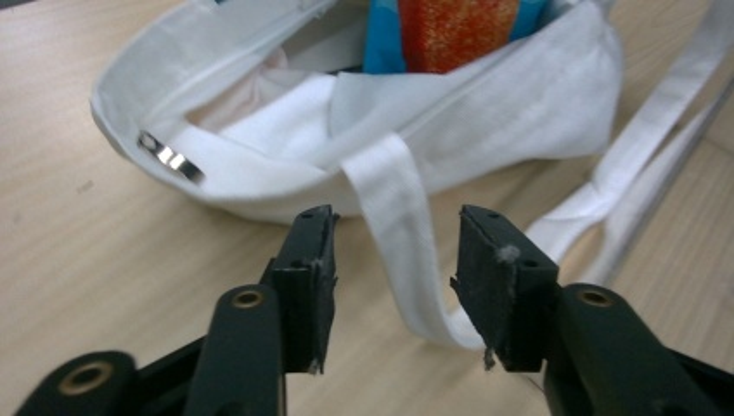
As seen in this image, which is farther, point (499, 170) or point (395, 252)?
point (499, 170)

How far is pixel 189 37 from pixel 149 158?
0.065 metres

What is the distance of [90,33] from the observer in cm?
27.9

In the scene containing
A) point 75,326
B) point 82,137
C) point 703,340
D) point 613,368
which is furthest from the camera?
point 82,137

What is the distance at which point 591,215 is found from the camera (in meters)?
0.228

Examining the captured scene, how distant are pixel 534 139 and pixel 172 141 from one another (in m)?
0.177

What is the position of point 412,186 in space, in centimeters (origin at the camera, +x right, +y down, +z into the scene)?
(1.6, -0.8, 13.3)

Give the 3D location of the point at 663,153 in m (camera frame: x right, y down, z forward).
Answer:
(0.216, -0.040, 0.272)

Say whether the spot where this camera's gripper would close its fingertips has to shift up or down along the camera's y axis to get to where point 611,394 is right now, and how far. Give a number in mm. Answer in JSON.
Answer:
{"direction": "down", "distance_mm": 17}

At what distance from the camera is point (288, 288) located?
7.5 centimetres

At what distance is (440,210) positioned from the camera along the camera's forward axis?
0.738 feet

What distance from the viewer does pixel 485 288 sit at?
8.6cm

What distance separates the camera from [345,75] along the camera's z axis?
218mm

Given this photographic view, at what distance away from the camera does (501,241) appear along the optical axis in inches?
3.25

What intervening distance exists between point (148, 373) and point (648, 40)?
1.576 ft

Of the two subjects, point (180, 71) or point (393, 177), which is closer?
point (393, 177)

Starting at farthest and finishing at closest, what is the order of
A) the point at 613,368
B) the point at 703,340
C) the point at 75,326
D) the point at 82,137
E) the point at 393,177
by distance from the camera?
1. the point at 82,137
2. the point at 703,340
3. the point at 75,326
4. the point at 393,177
5. the point at 613,368

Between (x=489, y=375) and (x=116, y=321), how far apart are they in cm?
17.4

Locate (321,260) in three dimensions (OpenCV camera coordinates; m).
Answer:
(-0.010, 0.011, 0.080)

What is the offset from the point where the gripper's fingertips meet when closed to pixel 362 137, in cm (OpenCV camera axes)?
(-1.2, -4.2, 6.9)

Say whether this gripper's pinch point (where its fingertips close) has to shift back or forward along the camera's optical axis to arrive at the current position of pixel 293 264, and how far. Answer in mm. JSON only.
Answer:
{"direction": "back", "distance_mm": 37}

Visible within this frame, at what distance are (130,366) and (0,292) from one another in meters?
0.178

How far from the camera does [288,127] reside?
21.1 centimetres

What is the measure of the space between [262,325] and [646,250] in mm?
244

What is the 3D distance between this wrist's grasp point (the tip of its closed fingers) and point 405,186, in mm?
24

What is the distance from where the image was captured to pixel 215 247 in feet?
0.648

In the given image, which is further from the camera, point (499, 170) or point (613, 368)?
point (499, 170)
